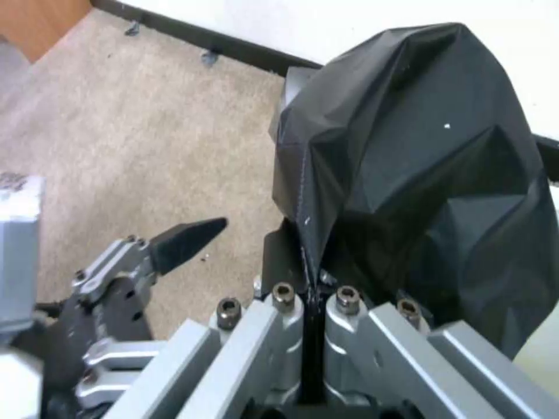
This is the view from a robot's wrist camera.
**Question:** Estimate the distance between the camera and the bag at (x=419, y=175). (in centimetres) Just the number.
**Answer:** 12.0

**Question:** Depth to pixel (x=240, y=213), please. (in centimetres) Just the number.
**Answer:** 62.0

**Question:** Give me the depth of pixel (x=256, y=114). (in centimetres) Just the number.
**Answer:** 71.7

**Question:** Check whether the distance from the camera to pixel (x=42, y=25) is below 300 cm. Write 1 for yes and 0 for no.
**Answer:** 1

**Question:** What's the front-to-back distance from pixel (x=64, y=236) to pixel (x=31, y=44), relative to the camera in centimetres? Just the number.
**Answer:** 46.3

